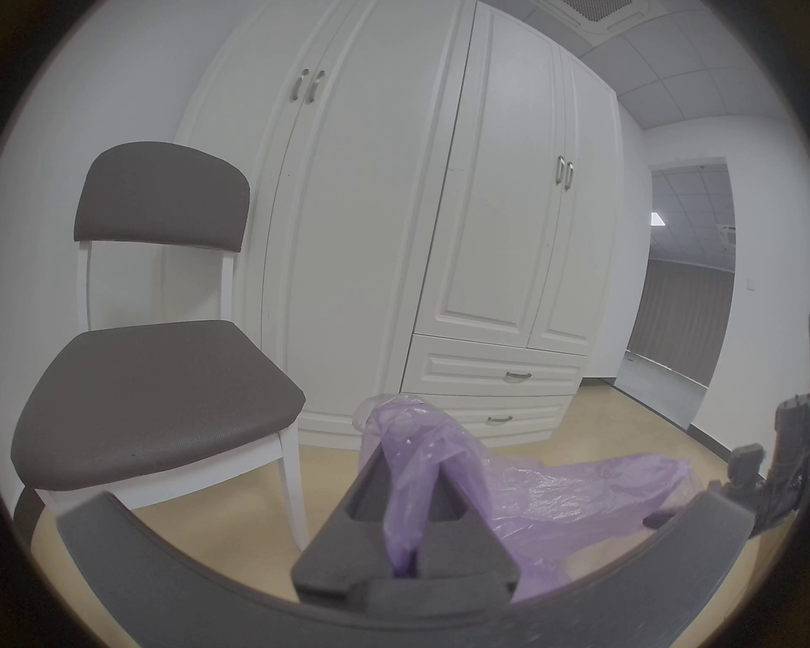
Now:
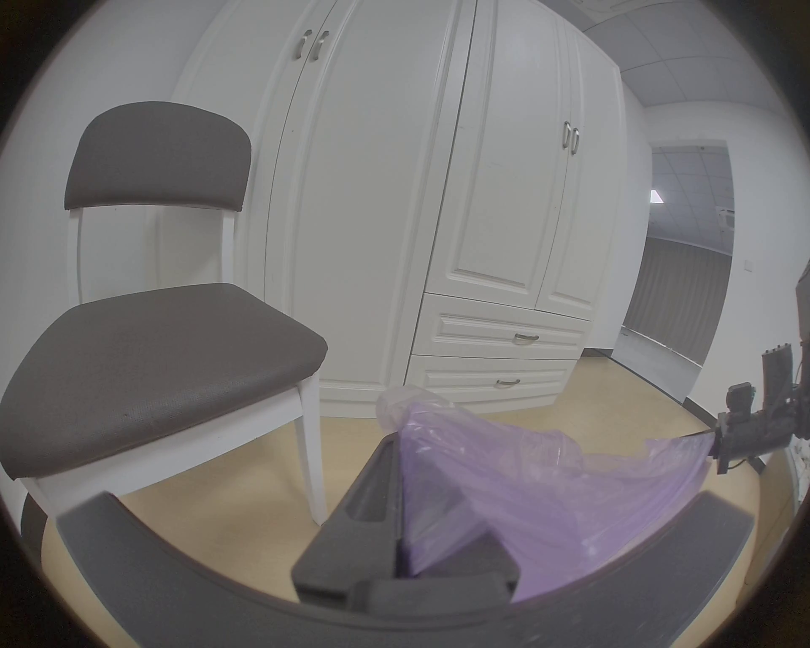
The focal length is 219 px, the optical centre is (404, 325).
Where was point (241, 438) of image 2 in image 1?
[227, 474]
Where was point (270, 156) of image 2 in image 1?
[268, 199]
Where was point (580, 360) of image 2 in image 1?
[579, 392]
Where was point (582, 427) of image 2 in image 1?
[578, 462]
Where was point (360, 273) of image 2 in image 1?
[350, 314]
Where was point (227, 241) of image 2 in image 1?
[226, 280]
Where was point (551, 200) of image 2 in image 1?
[543, 238]
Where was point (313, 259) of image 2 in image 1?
[306, 299]
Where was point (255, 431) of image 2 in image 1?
[239, 468]
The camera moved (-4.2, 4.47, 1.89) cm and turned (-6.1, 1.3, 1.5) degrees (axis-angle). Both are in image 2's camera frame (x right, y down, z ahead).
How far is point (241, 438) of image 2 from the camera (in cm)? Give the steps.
In image 1: (227, 474)
Lens distortion: too large to triangulate
Depth by eye ≈ 16.8 cm
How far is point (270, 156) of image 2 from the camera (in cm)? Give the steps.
In image 1: (268, 199)
Lens distortion: too large to triangulate
Depth by eye ≈ 36.6 cm
